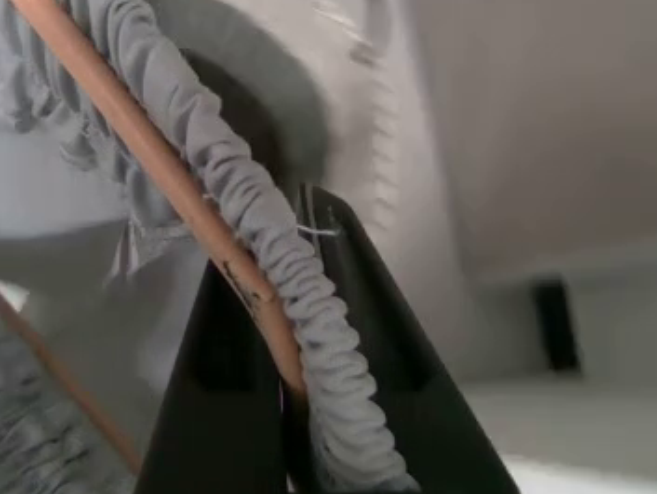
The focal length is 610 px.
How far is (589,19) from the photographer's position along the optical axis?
3.978ft

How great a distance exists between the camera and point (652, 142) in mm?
1124

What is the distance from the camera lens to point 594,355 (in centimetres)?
132.3

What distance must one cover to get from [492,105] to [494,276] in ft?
1.261

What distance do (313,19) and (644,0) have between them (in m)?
0.619

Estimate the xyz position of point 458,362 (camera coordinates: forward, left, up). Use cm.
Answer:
(141.9, -28.5, -25.7)

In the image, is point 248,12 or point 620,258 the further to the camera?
point 620,258

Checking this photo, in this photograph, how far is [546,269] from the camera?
1.307 m

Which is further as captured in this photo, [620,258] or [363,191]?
[620,258]

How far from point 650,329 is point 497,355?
34.5 centimetres

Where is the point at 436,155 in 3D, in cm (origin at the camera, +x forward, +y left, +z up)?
(152.6, -25.9, 22.5)

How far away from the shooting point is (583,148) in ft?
4.037

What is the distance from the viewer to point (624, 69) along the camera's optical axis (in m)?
1.159

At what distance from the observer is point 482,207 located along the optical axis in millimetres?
1431

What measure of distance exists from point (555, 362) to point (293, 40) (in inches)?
38.20

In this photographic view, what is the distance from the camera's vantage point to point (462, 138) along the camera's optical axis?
1478 millimetres

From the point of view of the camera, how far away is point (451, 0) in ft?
4.920

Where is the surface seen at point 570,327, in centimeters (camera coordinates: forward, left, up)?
(143.8, -53.0, -17.6)

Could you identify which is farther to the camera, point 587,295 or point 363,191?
point 587,295

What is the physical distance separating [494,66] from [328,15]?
637 mm

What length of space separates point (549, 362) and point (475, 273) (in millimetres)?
268
